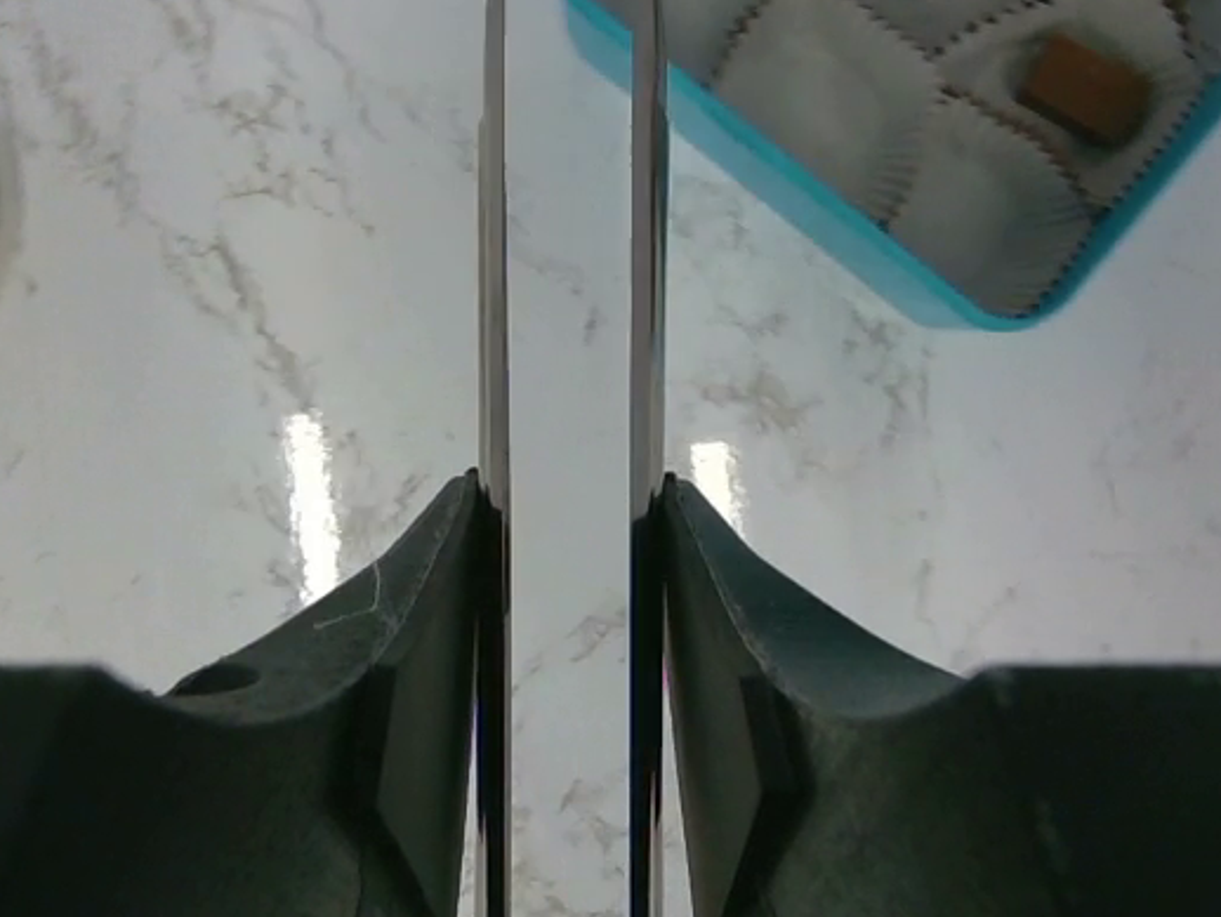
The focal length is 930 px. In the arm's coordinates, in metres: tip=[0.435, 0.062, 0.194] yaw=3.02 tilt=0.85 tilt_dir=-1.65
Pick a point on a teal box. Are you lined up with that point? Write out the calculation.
Teal box: pixel (771, 175)
Where the gripper would land if it went straight down: (599, 422)
Offset right in the image ≈ 0.053 m
Offset up in the image ≈ 0.077 m
Image right, in the arm's axes = (cos(yaw), sin(yaw)) = (cos(3.02), sin(3.02)) = (-0.993, 0.121)
Image up, in the arm's axes = (-sin(yaw), cos(yaw)) = (-0.121, -0.993)
Move = offset right * image right + offset up * image up = 0.053 * (-0.993, 0.121) + 0.077 * (-0.121, -0.993) = (-0.062, -0.070) m
New position = tip + move = (0.435, 0.062) + (-0.062, -0.070) = (0.373, -0.008) m
Length of the move = sqrt((-0.062)^2 + (-0.070)^2) = 0.094 m
Lined up (within 0.02 m)? 0.094 >= 0.02, so no
